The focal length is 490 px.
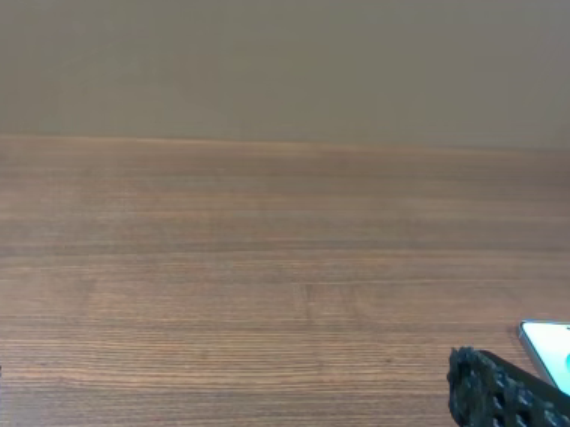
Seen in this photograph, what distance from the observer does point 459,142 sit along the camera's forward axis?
2.205 feet

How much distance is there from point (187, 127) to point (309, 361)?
1.250 ft

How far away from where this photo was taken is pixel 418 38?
0.591 meters

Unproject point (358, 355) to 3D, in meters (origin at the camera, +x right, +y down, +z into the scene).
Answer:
(0.048, 0.095, 0.337)

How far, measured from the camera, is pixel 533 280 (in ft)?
1.418

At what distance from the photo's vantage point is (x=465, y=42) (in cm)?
60.2

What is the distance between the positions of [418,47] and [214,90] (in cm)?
25.1

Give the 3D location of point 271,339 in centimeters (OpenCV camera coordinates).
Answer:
(-1.0, 8.7, 34.1)

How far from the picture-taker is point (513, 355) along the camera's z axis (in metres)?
0.354

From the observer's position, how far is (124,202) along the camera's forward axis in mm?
471

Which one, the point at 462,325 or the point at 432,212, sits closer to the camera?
the point at 462,325

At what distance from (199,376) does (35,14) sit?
17.88 inches

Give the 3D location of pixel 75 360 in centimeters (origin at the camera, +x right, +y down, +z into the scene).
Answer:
(-13.5, 9.4, 30.3)

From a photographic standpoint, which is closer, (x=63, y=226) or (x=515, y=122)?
(x=63, y=226)

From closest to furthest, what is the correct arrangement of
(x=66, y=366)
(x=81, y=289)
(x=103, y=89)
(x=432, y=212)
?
1. (x=66, y=366)
2. (x=81, y=289)
3. (x=432, y=212)
4. (x=103, y=89)

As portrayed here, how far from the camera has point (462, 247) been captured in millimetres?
464

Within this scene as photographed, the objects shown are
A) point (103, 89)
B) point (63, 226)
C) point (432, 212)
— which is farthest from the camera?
point (103, 89)

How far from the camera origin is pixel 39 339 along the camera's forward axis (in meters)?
0.313

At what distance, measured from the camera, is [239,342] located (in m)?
0.334

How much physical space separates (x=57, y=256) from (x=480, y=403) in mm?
371

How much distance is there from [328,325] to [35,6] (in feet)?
1.541

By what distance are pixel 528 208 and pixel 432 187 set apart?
98mm

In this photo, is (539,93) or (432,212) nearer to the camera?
(432,212)
